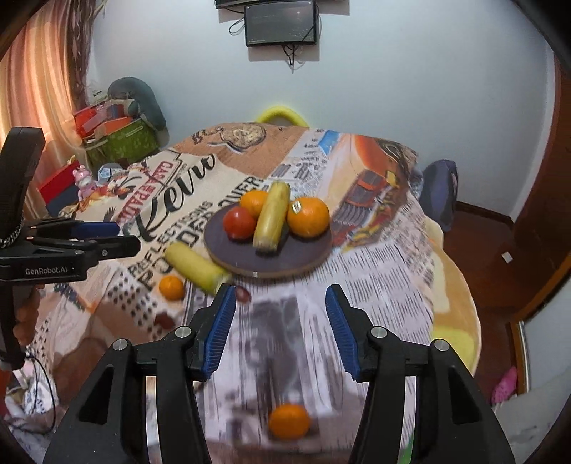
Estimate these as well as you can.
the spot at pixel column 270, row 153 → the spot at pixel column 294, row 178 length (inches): 5.2
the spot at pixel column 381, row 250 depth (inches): 12.1
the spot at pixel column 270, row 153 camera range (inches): 21.2
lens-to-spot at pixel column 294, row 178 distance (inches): 18.0
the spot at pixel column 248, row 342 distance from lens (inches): 8.7
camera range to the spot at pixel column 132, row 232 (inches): 13.6
